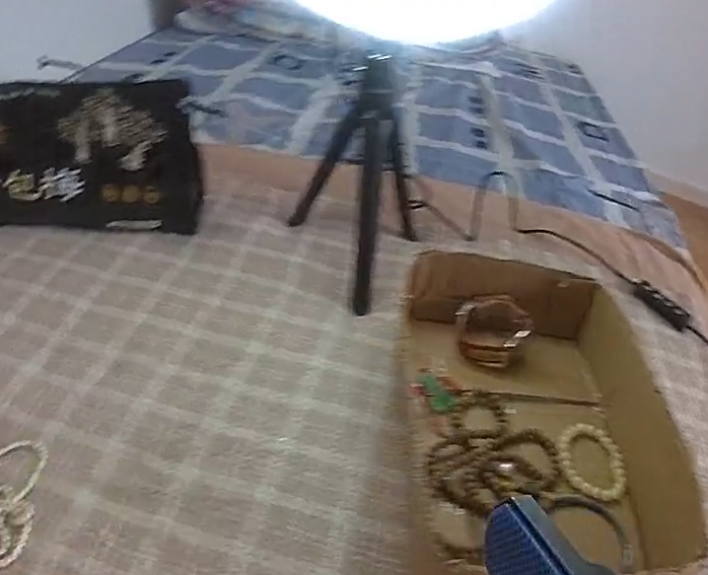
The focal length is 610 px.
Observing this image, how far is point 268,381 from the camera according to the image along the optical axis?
0.408 metres

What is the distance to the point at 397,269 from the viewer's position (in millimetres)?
542

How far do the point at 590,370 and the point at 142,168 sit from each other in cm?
41.0

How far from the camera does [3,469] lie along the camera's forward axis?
0.308 meters

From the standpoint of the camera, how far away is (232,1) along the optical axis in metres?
1.151

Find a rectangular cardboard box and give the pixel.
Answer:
[657, 415]

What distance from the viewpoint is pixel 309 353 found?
1.430ft

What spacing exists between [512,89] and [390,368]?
3.005ft

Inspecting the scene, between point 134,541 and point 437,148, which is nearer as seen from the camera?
point 134,541

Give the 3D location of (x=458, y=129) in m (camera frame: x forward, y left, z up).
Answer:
(0.910, -0.167, 0.241)

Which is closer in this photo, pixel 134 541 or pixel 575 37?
pixel 134 541

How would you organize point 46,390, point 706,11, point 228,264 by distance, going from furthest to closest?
point 706,11
point 228,264
point 46,390

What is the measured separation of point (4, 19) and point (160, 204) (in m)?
0.522

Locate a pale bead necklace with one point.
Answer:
(12, 495)

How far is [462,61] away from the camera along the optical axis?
47.79 inches

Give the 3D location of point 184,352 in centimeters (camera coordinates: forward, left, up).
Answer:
(41.7, 11.9, -4.6)

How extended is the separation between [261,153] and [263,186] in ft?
0.259

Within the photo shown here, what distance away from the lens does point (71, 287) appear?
17.82 inches

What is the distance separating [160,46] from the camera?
3.666ft
